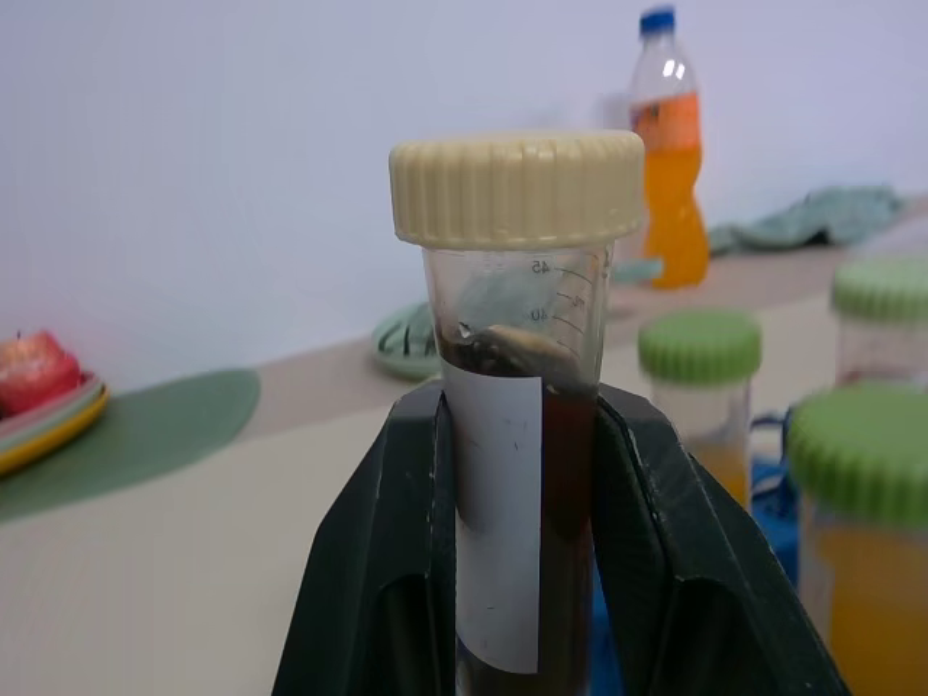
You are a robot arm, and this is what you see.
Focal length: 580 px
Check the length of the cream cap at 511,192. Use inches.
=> 1.2 inches.
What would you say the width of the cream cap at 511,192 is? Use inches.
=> 0.5 inches.
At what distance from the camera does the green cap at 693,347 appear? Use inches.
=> 6.1 inches.
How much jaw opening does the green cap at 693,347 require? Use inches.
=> 1.3 inches.
